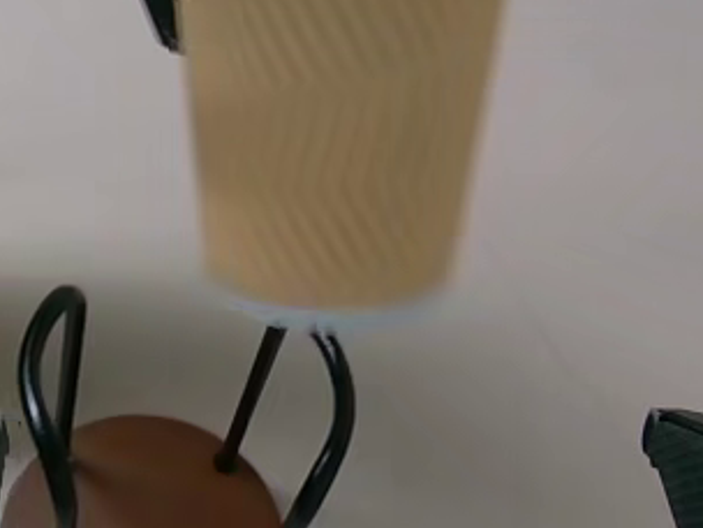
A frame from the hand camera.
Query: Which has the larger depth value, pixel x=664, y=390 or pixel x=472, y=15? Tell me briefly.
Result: Comparing how far pixel x=664, y=390 and pixel x=472, y=15 are from the camera, the farther is pixel x=664, y=390.
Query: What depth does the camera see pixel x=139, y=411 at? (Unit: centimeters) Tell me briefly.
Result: The depth of pixel x=139, y=411 is 35.7cm.
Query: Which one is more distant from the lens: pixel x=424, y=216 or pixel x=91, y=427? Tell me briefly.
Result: Comparing how far pixel x=424, y=216 and pixel x=91, y=427 are from the camera, the farther is pixel x=91, y=427.
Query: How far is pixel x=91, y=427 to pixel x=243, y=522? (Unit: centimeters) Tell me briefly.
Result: The direct distance between pixel x=91, y=427 and pixel x=243, y=522 works out to 6.9cm.
